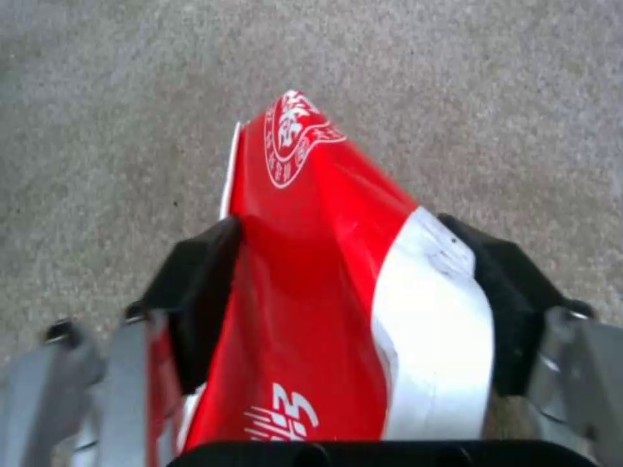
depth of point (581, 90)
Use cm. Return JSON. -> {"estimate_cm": 19.4}
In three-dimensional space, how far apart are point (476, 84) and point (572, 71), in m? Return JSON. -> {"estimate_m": 0.062}
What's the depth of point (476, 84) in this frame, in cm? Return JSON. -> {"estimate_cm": 20.2}
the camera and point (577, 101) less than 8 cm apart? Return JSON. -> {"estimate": false}
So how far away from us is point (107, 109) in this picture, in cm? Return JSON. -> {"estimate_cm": 22.2}
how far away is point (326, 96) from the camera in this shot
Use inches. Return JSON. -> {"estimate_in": 8.3}
